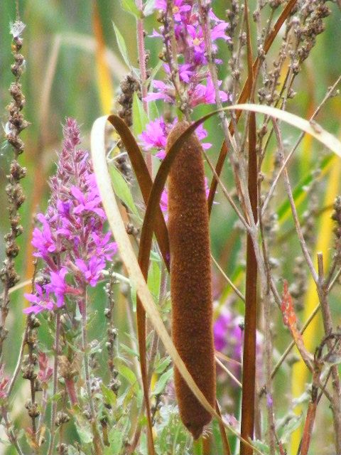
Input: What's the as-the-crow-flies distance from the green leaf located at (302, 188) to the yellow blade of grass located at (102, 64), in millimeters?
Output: Best guess: 262 mm.
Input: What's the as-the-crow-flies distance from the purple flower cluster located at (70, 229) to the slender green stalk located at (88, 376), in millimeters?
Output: Best guess: 78 mm.
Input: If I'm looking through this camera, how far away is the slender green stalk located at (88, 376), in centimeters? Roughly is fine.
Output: Estimated at 63 cm.
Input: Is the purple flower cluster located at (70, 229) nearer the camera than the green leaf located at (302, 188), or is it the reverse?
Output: The purple flower cluster is nearer the lens.
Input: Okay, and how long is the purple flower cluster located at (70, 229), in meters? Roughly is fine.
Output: 0.09 m, roughly.
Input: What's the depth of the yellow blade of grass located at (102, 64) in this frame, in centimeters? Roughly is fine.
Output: Somewhere near 109 cm.
